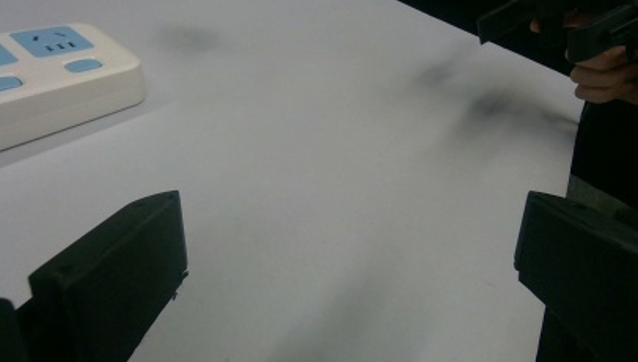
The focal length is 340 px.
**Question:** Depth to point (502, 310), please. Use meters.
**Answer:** About 0.189 m.

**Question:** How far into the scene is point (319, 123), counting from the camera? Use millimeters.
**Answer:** It's about 271 mm away.

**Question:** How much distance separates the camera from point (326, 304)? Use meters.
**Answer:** Roughly 0.168 m.

